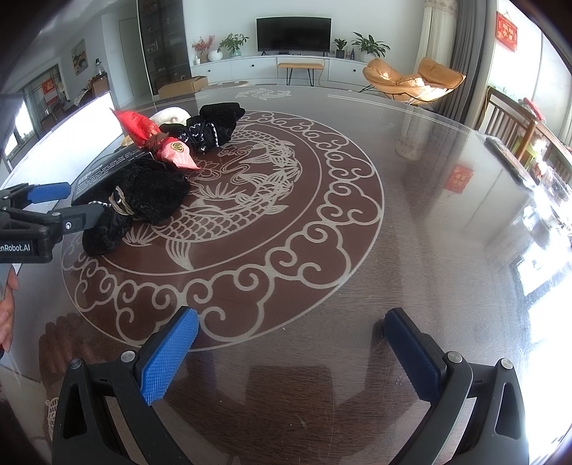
range delta pixel (302, 215) minus pixel (351, 372) - 63 millimetres.
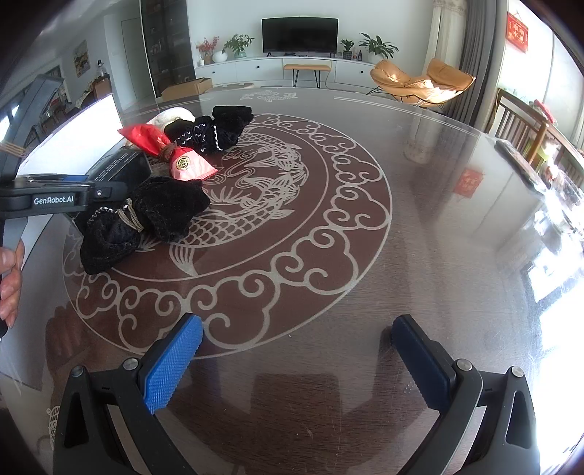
range delta pixel (324, 98) minus pixel (382, 323) - 232 millimetres.
